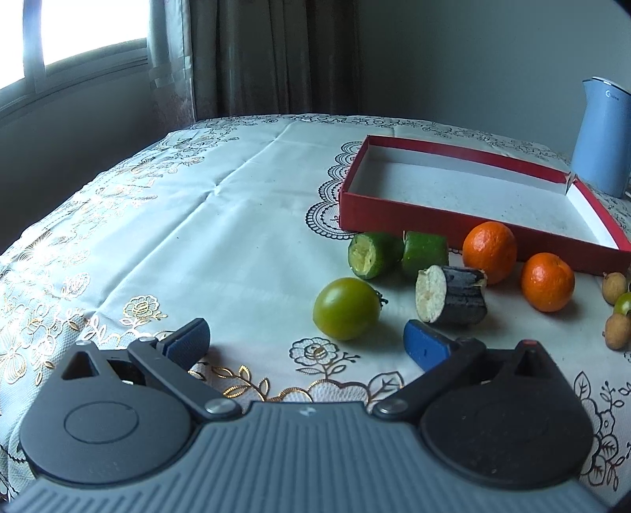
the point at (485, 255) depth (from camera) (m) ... 0.167
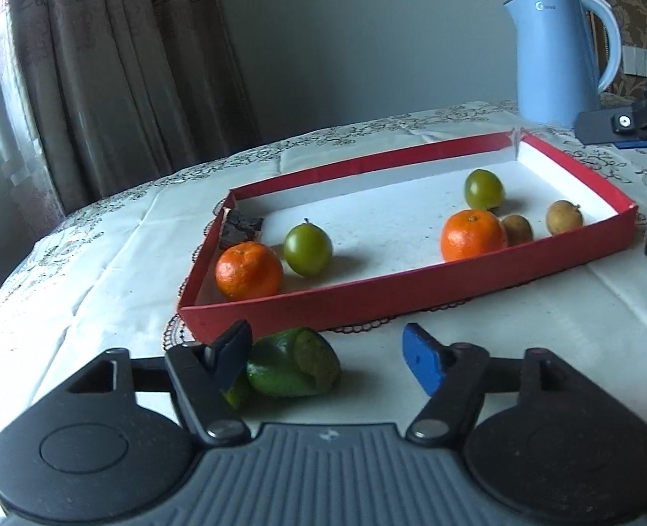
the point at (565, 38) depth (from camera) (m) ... 0.352
